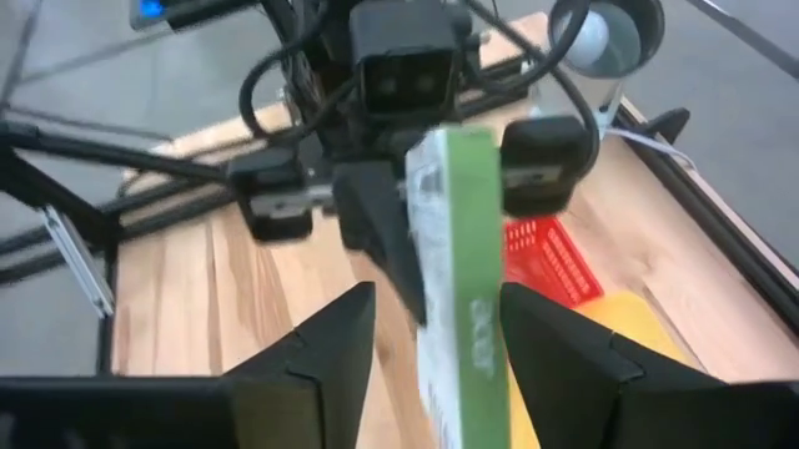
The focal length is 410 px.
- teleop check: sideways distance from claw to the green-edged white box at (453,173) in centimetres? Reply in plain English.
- Taken left-right from the claw, the green-edged white box at (453,173) is located 0.4 centimeters right.
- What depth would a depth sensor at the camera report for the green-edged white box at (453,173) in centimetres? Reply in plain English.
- The depth of the green-edged white box at (453,173) is 11.1 centimeters.
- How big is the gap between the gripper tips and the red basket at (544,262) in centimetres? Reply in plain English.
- Distance from the fingertips to the red basket at (544,262): 39.9 centimeters.
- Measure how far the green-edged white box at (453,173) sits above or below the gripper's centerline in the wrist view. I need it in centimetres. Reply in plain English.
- In the end effector frame, the vertical misalignment between the approach axis and the green-edged white box at (453,173) is 3.0 centimeters up.
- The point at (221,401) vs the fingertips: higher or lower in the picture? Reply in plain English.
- In the picture, the point at (221,401) appears lower than the fingertips.
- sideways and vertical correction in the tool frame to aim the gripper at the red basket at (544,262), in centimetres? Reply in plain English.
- Aligning the claw with the red basket at (544,262) in gripper coordinates takes 15.8 centimeters right and 15.0 centimeters down.
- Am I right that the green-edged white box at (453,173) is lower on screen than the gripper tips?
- No.
